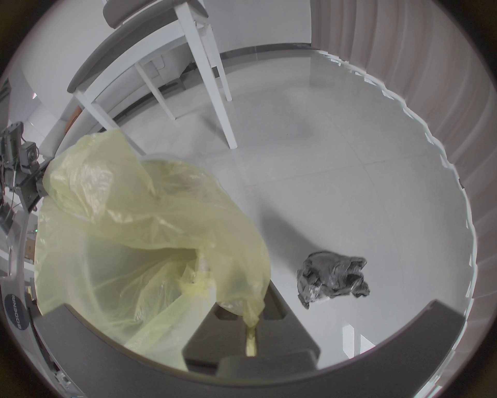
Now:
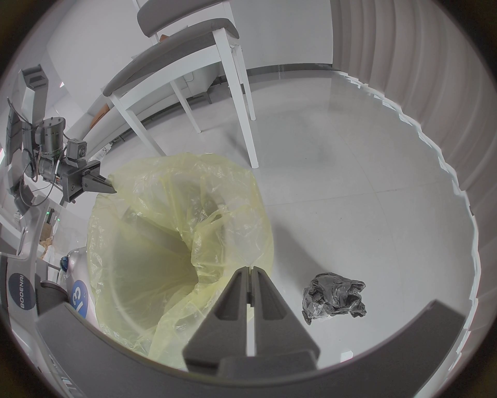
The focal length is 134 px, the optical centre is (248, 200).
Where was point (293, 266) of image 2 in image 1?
[283, 248]
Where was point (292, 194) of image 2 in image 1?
[276, 172]
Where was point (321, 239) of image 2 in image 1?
[311, 216]
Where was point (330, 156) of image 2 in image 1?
[312, 131]
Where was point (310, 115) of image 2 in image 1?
[289, 92]
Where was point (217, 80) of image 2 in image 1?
[191, 66]
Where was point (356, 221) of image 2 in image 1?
[346, 195]
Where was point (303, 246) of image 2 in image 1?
[292, 225]
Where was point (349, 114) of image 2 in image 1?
[330, 90]
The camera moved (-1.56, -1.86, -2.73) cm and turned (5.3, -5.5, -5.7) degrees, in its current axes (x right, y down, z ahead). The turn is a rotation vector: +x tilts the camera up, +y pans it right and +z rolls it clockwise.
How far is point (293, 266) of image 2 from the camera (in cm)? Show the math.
Match in image 1: (283, 248)
Lens distortion: too large to triangulate
Depth by eye: about 30.3 cm
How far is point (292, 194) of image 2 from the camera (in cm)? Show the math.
Match in image 1: (276, 172)
Lens distortion: small
Without the rotation = (276, 172) rotated by (-5.3, 5.5, 5.7) degrees = (291, 188)
Shift in y = 188 - 194 = -6 px, too small to triangulate
Depth by eye: about 40.1 cm
